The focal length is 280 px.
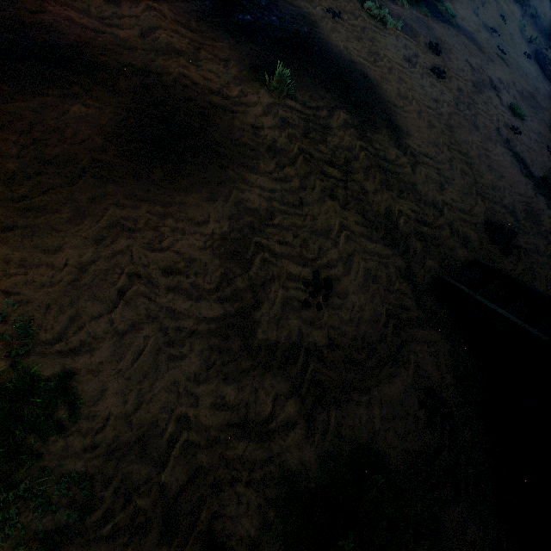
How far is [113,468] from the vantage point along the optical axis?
2.10 m

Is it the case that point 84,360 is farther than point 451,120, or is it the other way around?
point 451,120

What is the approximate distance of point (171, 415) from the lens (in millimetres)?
2340

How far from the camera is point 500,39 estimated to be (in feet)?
43.5

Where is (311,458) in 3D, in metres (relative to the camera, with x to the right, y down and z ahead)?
(0.34, 1.77, 2.66)

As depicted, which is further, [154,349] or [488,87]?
[488,87]

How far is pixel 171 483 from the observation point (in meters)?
2.18

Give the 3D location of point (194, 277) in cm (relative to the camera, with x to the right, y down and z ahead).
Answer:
(-85, 2, 287)

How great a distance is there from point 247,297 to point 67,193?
2077 millimetres

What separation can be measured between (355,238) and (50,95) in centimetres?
409

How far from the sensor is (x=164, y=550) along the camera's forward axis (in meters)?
2.03

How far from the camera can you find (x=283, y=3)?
589 centimetres

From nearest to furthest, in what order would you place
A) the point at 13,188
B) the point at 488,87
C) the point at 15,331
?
1. the point at 15,331
2. the point at 13,188
3. the point at 488,87

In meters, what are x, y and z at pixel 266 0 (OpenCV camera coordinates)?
(-0.19, -5.67, 5.68)

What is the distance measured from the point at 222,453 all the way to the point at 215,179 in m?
2.96

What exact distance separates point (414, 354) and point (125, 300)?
3528mm

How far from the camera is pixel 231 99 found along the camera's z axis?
13.6ft

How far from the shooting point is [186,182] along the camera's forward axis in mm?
3281

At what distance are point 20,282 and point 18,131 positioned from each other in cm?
168

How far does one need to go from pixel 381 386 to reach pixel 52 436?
3178 mm

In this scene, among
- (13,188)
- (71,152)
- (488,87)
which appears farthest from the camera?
(488,87)

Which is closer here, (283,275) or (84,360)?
(84,360)

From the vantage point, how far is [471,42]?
35.1 feet
